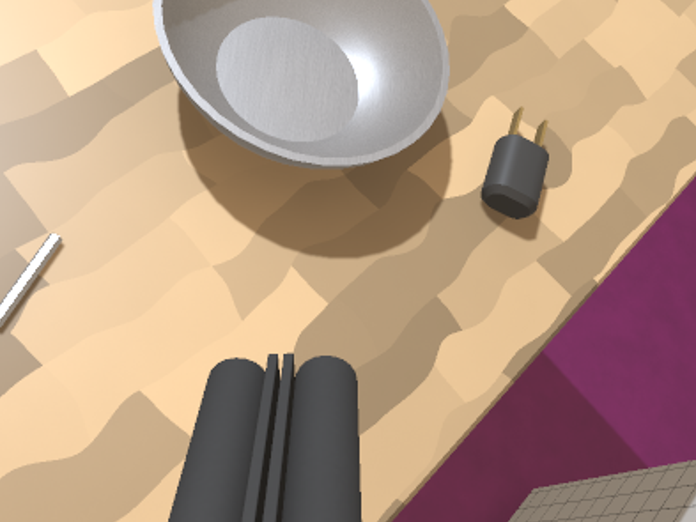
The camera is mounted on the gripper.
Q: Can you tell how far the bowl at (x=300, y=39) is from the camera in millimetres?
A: approx. 306 mm
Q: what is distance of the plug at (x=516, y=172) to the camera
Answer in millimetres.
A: approx. 300 mm
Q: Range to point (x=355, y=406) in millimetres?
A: approx. 92 mm
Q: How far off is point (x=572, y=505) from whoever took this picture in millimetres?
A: approx. 1073 mm
